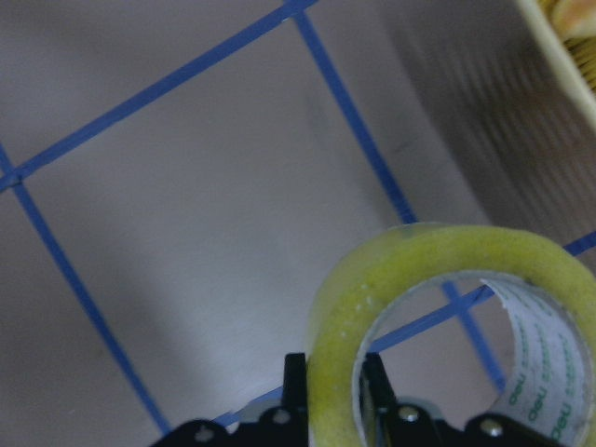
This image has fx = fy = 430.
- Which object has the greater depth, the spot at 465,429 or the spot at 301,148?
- The spot at 301,148.
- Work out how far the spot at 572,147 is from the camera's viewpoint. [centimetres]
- Approximately 29 cm.
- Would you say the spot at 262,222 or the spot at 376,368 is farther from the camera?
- The spot at 262,222.
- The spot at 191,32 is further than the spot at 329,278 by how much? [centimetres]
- Approximately 10 cm.
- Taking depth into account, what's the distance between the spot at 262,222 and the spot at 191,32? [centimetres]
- Approximately 14 cm.
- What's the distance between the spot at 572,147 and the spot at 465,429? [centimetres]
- Approximately 25 cm.
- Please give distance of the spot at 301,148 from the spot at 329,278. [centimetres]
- Approximately 13 cm.
